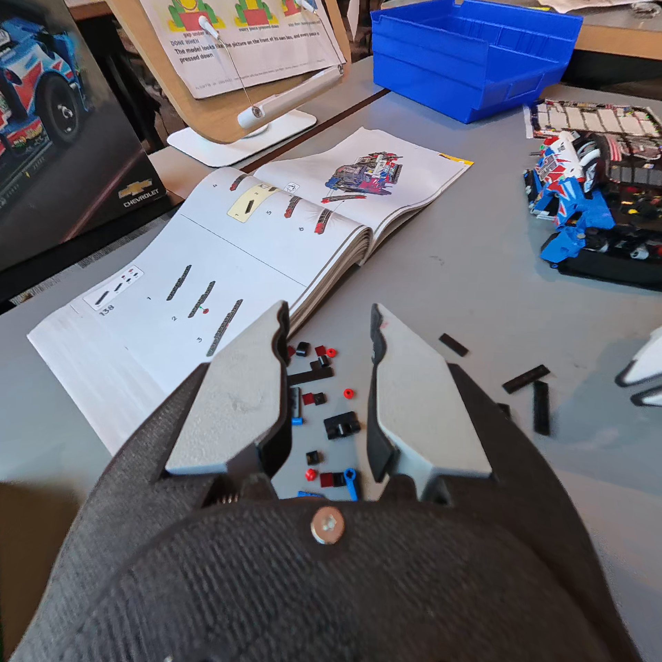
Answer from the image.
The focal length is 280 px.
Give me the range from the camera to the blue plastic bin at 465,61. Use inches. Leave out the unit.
16.4

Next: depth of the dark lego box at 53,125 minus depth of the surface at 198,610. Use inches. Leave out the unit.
9.2

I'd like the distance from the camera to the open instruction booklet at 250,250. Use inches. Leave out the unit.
10.3

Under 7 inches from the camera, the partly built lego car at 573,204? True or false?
False

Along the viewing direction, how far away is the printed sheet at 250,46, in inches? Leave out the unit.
13.3

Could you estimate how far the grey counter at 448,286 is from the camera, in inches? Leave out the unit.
10.8

